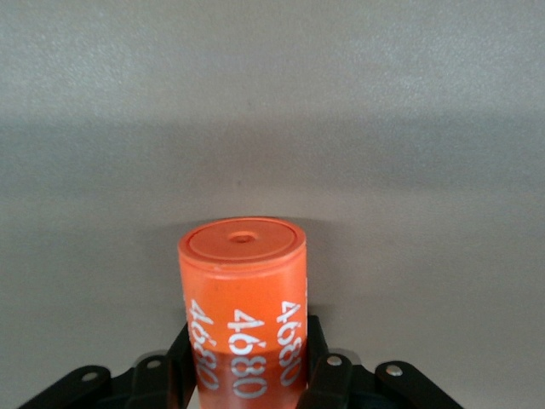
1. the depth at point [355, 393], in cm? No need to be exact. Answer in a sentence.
From the lens, point [355, 393] is about 10 centimetres away.
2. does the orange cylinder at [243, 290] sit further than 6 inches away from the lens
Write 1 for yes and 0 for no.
0
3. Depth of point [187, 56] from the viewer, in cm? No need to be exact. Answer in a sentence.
The estimated depth of point [187, 56] from the camera is 12 centimetres.
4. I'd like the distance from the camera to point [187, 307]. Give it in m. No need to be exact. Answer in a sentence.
Relative to the camera, point [187, 307] sits at a depth of 0.12 metres.
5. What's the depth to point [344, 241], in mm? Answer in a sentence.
Point [344, 241] sits 146 millimetres from the camera.
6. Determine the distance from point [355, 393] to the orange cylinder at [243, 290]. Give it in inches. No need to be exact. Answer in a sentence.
distance from point [355, 393] to the orange cylinder at [243, 290] is roughly 2 inches
